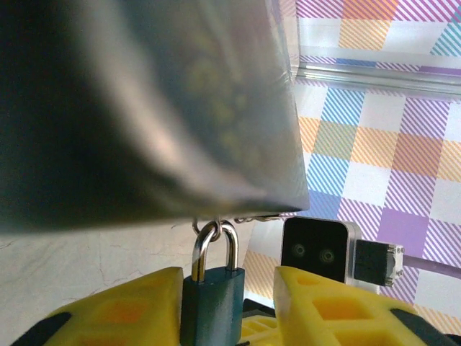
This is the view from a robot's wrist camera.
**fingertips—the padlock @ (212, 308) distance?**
approximately 1.2 cm

